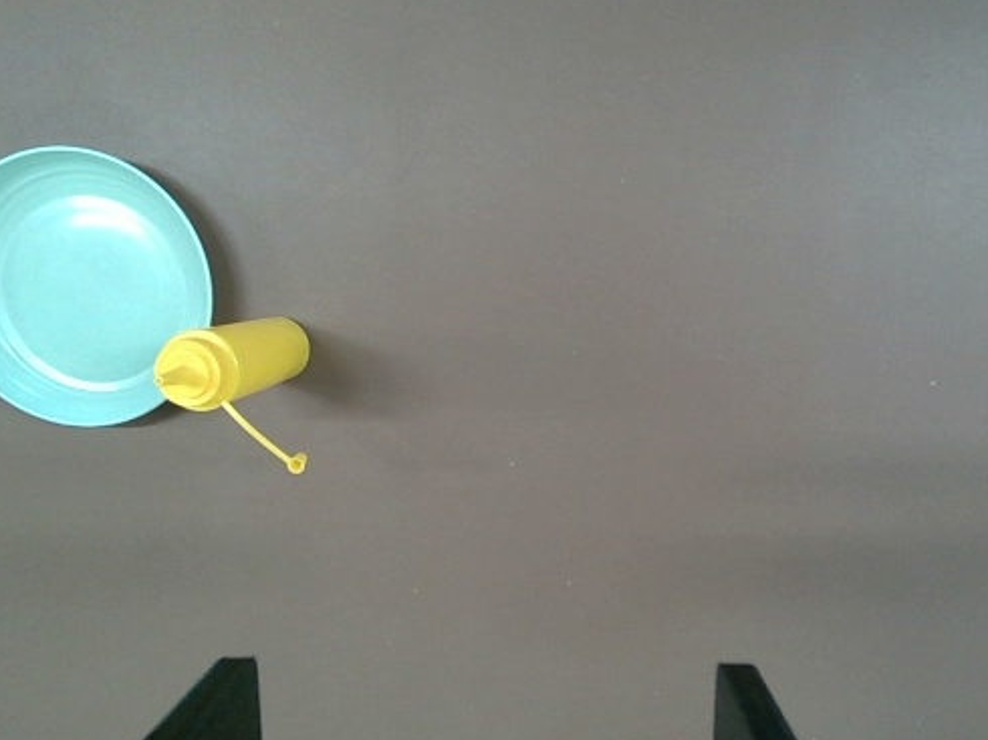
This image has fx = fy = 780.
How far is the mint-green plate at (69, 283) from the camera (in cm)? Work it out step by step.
True span ≈ 19.9 cm
Opposite edges: (1, 396), (138, 170)
Span in the image = √((138 - 1)² + (396 - 170)²) = 264 px
Depth = focal length × true span / span in the image = 780 × 19.9 / 264 = 58.8 cm
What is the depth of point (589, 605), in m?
0.61
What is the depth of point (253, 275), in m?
0.57
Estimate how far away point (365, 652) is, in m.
0.62
